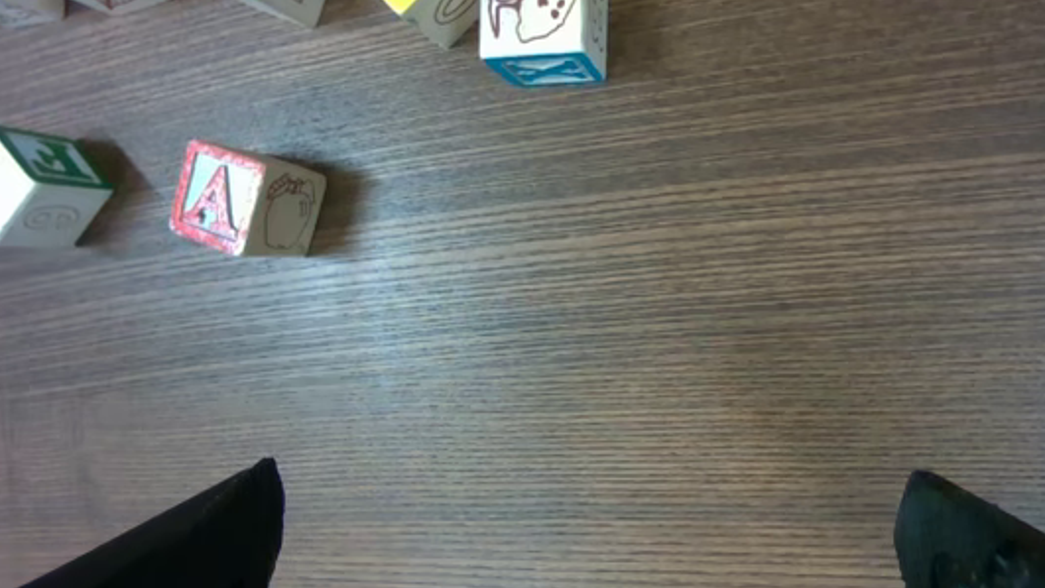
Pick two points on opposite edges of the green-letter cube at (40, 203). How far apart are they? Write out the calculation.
Physical span ~ 4.0 cm
Edges: (40, 134), (40, 246)
Span in pixels = 246 - 134 = 112 px
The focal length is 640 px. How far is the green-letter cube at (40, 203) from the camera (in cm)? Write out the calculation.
Distance from the camera = focal length * physical span / span in pixels = 640 * 4.0 / 112 = 22.9 cm
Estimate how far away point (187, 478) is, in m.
0.233
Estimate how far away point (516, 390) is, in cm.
20.4
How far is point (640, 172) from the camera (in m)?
0.194
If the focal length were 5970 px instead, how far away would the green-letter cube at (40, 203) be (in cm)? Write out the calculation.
Distance from the camera = focal length * physical span / span in pixels = 5970 * 4.0 / 112 = 213.2 cm
